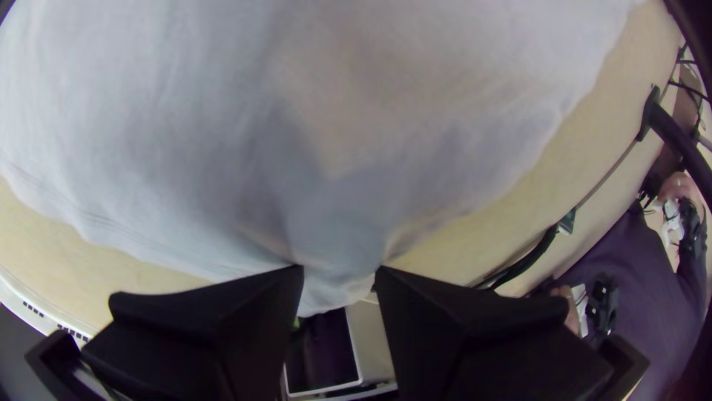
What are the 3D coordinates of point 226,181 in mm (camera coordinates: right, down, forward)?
(-36, -8, 77)

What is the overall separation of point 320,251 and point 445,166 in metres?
0.06

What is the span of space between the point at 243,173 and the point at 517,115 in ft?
0.34

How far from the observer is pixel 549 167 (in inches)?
4.04

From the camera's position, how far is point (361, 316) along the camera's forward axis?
14.7 centimetres

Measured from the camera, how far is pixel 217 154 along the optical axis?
70mm

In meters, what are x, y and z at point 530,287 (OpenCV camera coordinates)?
(0.310, 0.132, 0.311)

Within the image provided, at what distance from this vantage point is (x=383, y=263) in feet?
0.42

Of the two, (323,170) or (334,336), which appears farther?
(334,336)

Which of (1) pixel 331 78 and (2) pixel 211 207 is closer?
(1) pixel 331 78

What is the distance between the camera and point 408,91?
0.07 metres

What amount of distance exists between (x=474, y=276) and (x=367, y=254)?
12.0 centimetres

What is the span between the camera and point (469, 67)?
0.207 feet

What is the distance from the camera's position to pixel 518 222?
0.442 ft

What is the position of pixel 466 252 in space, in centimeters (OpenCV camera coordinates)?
(8.1, 2.9, 14.5)

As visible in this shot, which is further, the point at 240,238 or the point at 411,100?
the point at 240,238

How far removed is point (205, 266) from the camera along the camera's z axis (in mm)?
106

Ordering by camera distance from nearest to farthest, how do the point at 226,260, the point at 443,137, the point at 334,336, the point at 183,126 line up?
the point at 183,126, the point at 443,137, the point at 226,260, the point at 334,336

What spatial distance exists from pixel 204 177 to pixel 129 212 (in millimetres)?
41

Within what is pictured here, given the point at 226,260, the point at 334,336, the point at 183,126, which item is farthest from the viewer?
the point at 334,336

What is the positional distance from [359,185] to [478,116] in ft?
0.17

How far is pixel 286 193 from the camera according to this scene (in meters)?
0.09

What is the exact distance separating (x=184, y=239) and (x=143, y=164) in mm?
38
